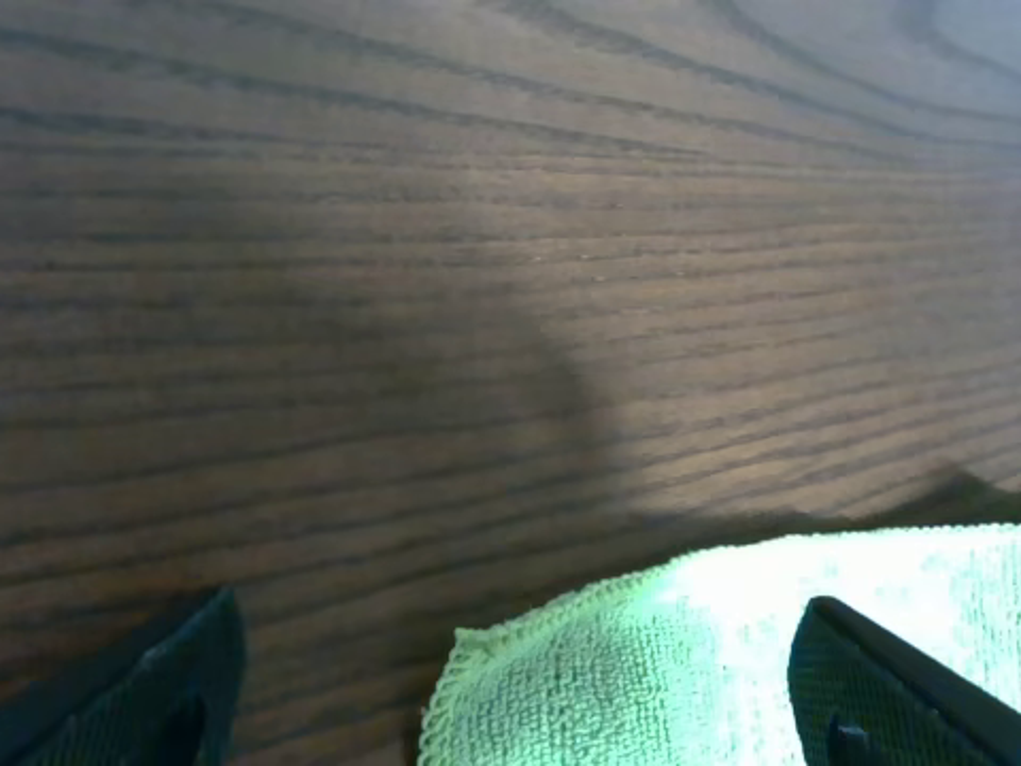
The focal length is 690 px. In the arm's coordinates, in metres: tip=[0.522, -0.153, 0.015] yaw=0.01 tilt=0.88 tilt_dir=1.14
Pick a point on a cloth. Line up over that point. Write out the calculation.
Cloth: pixel (630, 677)
Spot straight below the gripper: (444, 624)
Error right in the picture ≈ 0.034 m
Error up in the picture ≈ -0.008 m
Picture right, in the arm's axes = (cos(yaw), sin(yaw)) = (cos(0.01), sin(0.01)) = (1.000, 0.010)
Picture up, in the arm's axes = (-sin(yaw), cos(yaw)) = (-0.010, 1.000)
Move = error right · picture right + error up · picture up = 0.034 · (1.000, 0.010) + (-0.008) · (-0.010, 1.000) = (0.034, -0.008) m
Goal = tip + move = (0.522, -0.153) + (0.034, -0.008) = (0.556, -0.161) m
Distance to move = √(0.034² + (-0.008)²) = 0.035 m
Lined up before moving (within 0.02 m)? 0.035 ≥ 0.02, so no
